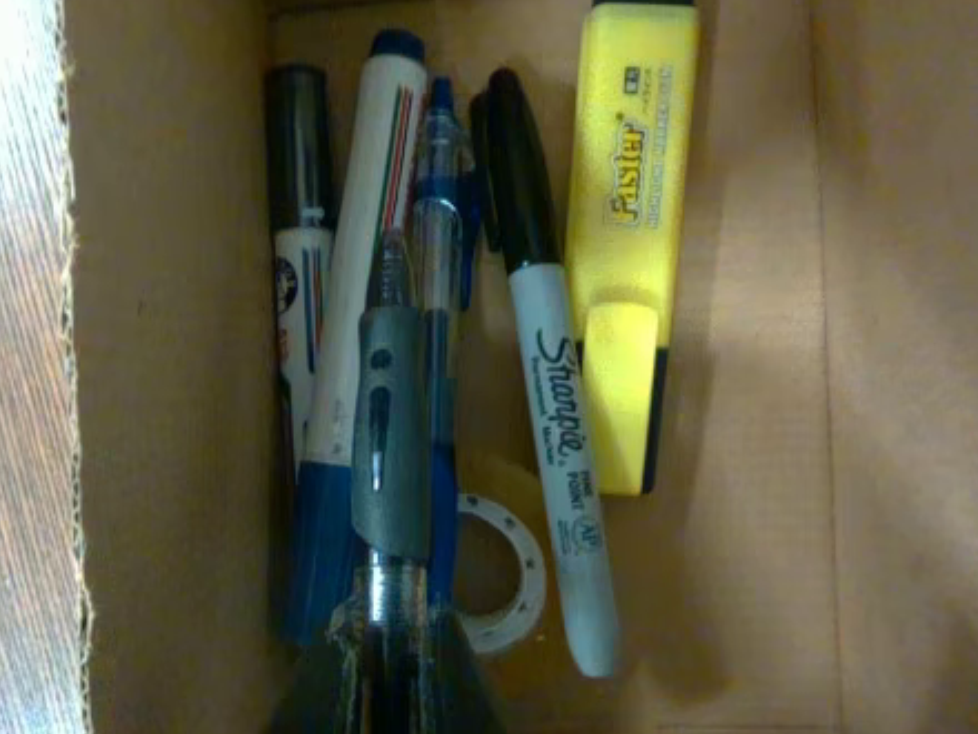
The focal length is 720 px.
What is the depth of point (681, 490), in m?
0.176
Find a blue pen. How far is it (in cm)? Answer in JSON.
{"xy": [447, 161], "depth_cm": 16.9}
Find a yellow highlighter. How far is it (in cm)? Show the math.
Pixel: (639, 30)
Endpoints: (567, 232), (679, 243)
Apparent span = √((679 − 567)² + (243 − 232)²) = 113 px
Actual span ≈ 2.5 cm
Depth = focal length × actual span ÷ apparent span = 720 × 2.5 ÷ 113 = 15.9 cm
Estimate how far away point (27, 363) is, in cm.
19.3
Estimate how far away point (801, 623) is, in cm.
17.4
